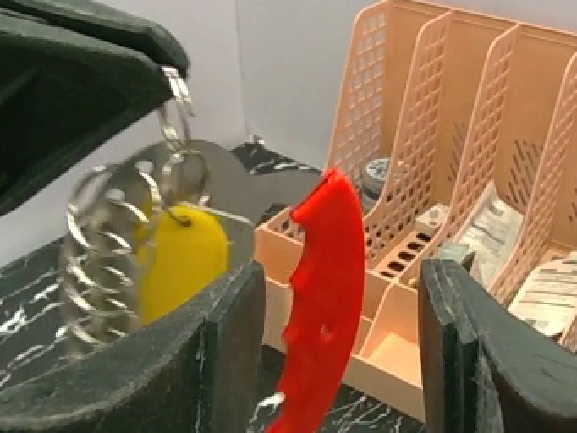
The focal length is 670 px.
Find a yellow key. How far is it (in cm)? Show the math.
Location: (190, 256)
Edges: (149, 264), (227, 264)
Span in the image = 227 − 149 = 78 px
Real span ≈ 1.9 cm
Depth = focal length × real span / span in the image = 670 × 1.9 / 78 = 16.3 cm
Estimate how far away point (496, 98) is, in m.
0.723
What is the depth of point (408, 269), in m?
0.731
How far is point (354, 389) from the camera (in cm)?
62.5
